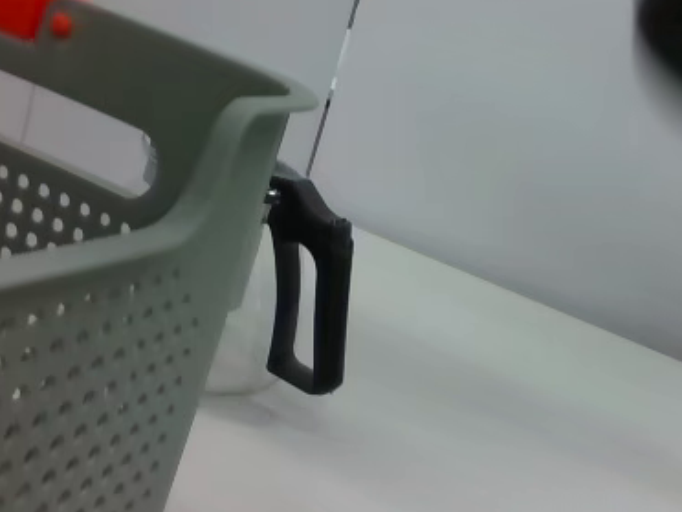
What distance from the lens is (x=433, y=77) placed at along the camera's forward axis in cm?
94.1

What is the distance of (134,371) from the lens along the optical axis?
329 millimetres

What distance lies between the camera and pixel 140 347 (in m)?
0.327

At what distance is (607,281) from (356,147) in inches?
9.70

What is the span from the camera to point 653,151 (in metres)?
0.886

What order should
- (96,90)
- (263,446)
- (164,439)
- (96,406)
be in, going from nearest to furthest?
1. (96,406)
2. (164,439)
3. (96,90)
4. (263,446)

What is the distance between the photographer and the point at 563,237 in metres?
0.927

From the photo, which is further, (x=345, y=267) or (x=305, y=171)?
(x=305, y=171)

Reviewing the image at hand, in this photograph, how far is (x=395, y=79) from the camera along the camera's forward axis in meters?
0.953

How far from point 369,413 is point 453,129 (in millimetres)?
389

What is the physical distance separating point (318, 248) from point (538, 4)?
0.431 m

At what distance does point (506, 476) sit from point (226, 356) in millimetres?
166

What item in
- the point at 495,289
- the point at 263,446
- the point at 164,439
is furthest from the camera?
the point at 495,289

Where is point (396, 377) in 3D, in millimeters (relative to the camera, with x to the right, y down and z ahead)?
(34, 74, 677)

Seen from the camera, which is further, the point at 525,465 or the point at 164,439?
the point at 525,465

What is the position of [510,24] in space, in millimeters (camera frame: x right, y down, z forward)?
(139, -190, 908)

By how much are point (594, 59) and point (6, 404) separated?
703 mm

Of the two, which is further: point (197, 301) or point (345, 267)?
point (345, 267)

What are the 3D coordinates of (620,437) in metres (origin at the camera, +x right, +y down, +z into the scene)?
(0.174, 0.113, 0.689)

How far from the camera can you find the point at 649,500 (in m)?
0.615

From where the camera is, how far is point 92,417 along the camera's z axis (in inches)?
12.43

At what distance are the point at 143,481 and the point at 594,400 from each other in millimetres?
439

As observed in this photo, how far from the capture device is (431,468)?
0.574 metres
